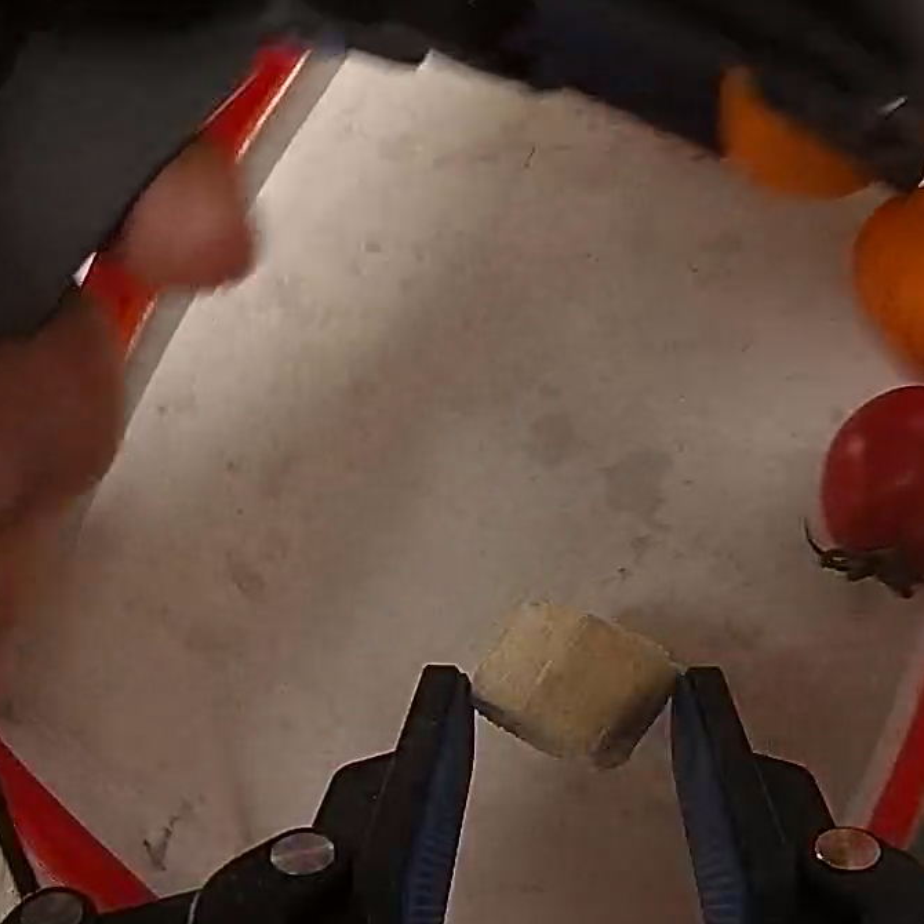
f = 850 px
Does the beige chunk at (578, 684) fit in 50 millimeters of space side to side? Yes
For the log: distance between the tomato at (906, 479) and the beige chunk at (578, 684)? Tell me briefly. 61 millimeters or so.
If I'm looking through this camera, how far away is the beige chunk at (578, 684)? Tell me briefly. 111 millimeters, roughly.
